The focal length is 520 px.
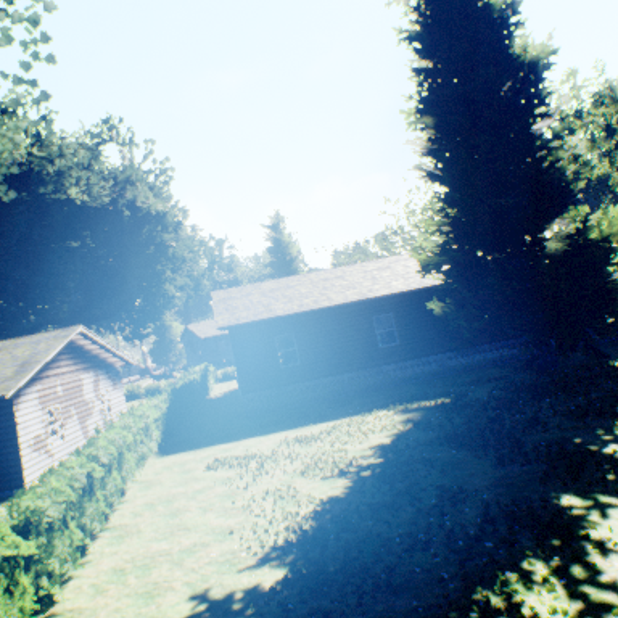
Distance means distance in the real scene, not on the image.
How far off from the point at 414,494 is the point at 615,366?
13.4 m

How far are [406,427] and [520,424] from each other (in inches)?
137

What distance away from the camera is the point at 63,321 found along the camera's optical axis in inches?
1601

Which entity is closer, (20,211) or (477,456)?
(477,456)

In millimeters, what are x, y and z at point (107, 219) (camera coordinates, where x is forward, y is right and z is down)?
(34532, -14330, -6333)

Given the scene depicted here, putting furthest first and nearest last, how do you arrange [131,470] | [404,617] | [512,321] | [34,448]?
[512,321] > [34,448] > [131,470] > [404,617]

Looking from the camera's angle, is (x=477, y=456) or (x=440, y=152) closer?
(x=477, y=456)

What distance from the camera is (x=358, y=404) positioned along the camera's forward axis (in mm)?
23329

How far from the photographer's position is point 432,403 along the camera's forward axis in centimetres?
2088

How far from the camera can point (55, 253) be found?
97.2 feet

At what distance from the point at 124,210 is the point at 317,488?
27508 mm

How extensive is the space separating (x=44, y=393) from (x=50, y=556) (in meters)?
12.4

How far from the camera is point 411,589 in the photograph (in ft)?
26.1

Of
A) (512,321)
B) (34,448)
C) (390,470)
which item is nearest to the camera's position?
(390,470)

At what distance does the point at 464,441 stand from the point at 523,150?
13214mm

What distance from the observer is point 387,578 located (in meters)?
8.25

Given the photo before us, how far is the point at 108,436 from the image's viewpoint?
15129 millimetres

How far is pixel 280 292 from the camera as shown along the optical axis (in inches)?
1101

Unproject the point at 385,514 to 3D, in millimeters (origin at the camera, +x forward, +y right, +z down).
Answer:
(10831, 1440, 4046)

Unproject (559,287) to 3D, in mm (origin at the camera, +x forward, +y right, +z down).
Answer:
(20758, 9256, -906)

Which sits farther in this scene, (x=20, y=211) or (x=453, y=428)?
(x=20, y=211)

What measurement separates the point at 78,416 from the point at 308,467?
12.6 meters

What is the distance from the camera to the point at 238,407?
28841 mm
